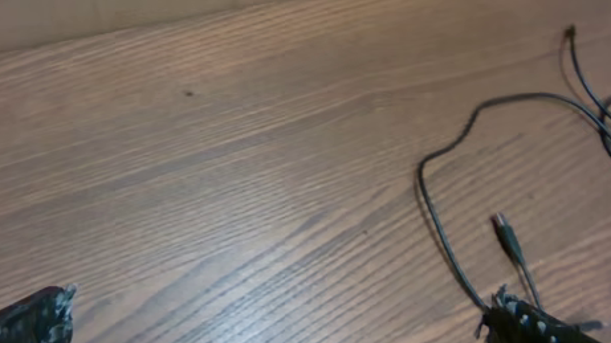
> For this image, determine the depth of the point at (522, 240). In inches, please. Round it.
About 16 inches.
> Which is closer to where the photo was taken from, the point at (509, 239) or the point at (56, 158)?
The point at (56, 158).
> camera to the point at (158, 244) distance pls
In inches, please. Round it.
About 13 inches.
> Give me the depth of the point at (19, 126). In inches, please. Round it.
About 14 inches.
